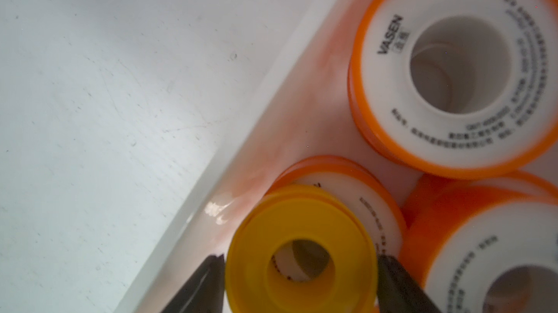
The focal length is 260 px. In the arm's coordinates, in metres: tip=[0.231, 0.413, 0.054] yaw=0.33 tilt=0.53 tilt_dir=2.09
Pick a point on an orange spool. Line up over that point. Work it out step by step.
Orange spool: pixel (375, 208)
Spot straight below the gripper: (305, 227)
Offset right in the picture ≈ 0.031 m
Offset up in the picture ≈ 0.019 m
Picture right, in the arm's axes = (cos(yaw), sin(yaw)) = (cos(0.33), sin(0.33)) = (0.946, 0.324)
Picture up, in the arm's axes = (-sin(yaw), cos(yaw)) = (-0.324, 0.946)
Move = offset right × picture right + offset up × picture up = 0.031 × (0.946, 0.324) + 0.019 × (-0.324, 0.946) = (0.023, 0.028) m
Goal = tip + move = (0.231, 0.413) + (0.023, 0.028) = (0.254, 0.441) m
Distance to move = √(0.023² + 0.028²) = 0.036 m
Lined up before moving (within 0.02 m)? 0.036 ≥ 0.02, so no
